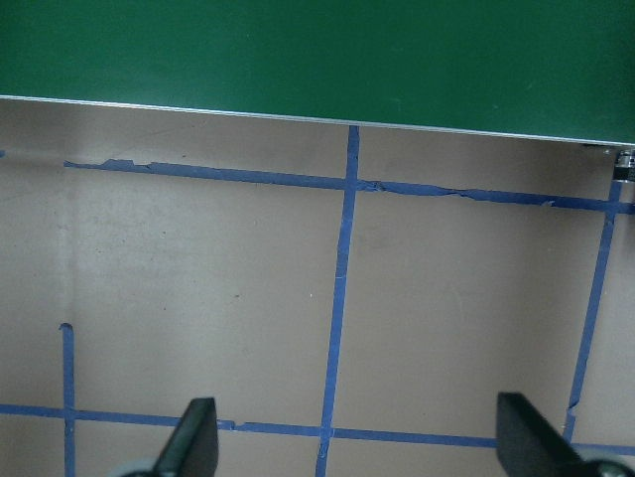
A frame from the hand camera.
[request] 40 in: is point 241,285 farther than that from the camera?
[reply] No
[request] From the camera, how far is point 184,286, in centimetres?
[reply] Close to 42 cm.
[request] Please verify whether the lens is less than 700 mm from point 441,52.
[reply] Yes
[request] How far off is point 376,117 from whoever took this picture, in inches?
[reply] It's about 13 in away.
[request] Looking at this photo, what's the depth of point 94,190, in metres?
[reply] I'd estimate 0.41 m.
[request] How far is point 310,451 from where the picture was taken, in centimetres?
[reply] Roughly 46 cm from the viewpoint.
